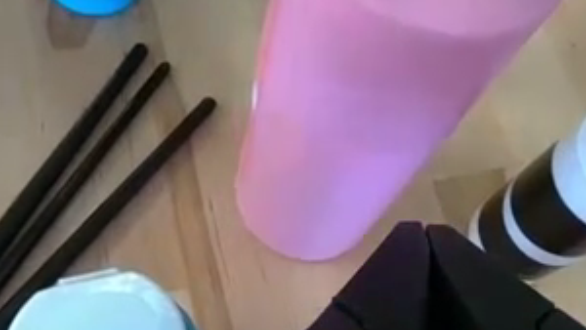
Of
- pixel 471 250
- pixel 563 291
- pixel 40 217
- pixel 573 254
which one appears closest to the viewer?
pixel 471 250

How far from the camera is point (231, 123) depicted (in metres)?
0.234

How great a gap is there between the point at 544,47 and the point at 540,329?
0.237 m

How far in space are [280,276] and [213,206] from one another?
3.3 centimetres

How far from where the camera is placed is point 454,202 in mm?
235

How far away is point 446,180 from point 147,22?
0.420 ft

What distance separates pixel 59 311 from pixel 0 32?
161mm

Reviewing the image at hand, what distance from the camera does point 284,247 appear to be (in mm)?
207

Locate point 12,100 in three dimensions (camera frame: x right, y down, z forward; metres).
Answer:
(-0.093, -0.022, 0.224)

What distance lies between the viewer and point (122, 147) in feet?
0.732

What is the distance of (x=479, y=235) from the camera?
8.41 inches

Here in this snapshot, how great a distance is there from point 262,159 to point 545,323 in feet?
0.352

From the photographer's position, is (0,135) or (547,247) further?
(0,135)

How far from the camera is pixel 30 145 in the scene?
8.59 inches

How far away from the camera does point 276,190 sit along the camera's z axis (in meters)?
0.173

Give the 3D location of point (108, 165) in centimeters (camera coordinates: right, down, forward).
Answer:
(-6.1, 0.0, 22.0)

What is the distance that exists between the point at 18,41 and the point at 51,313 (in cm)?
15.7

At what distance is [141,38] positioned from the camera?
0.793 feet

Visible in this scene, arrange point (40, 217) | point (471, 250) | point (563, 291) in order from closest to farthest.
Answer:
point (471, 250) < point (40, 217) < point (563, 291)

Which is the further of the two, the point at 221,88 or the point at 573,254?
the point at 221,88

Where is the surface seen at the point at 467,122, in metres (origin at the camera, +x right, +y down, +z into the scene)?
(0.071, -0.017, 0.251)

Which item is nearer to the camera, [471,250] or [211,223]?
[471,250]

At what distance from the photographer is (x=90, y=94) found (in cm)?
22.9
